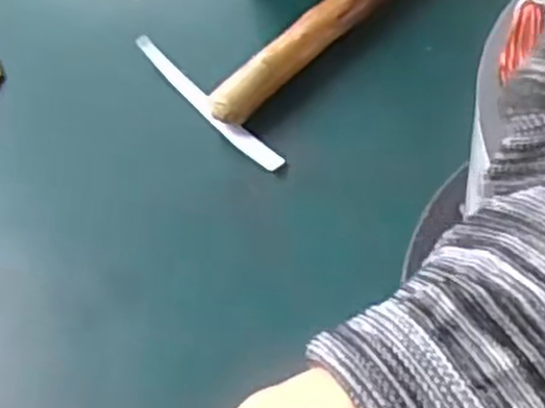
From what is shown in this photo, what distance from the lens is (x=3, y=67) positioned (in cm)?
47.2

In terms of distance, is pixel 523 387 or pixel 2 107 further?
pixel 2 107

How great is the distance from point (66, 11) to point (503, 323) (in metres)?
0.38

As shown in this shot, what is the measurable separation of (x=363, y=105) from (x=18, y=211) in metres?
0.18

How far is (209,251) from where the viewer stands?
399 mm

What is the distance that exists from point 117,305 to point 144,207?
0.168ft

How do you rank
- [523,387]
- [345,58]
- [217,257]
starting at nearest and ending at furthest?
1. [523,387]
2. [217,257]
3. [345,58]

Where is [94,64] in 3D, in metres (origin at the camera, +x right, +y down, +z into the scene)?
(-0.091, -0.074, 0.462)

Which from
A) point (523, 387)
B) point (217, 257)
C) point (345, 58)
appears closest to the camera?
point (523, 387)

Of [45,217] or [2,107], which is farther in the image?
[2,107]

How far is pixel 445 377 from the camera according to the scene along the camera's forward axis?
168 millimetres

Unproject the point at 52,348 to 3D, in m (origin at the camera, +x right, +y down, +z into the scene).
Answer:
(-0.092, 0.062, 0.381)

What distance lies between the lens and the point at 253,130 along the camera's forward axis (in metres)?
0.43

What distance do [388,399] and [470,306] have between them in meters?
0.03

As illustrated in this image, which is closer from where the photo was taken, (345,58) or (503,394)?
(503,394)

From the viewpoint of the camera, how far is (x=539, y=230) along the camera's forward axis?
17.8cm

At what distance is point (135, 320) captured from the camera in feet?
1.27

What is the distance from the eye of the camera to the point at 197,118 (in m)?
0.43

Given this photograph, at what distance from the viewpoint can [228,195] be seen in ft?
1.35

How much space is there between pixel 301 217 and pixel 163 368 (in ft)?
0.31

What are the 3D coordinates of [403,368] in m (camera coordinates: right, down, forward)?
(0.027, 0.034, 0.171)

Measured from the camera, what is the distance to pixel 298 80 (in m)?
0.44

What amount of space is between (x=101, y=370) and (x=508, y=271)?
24.0 centimetres
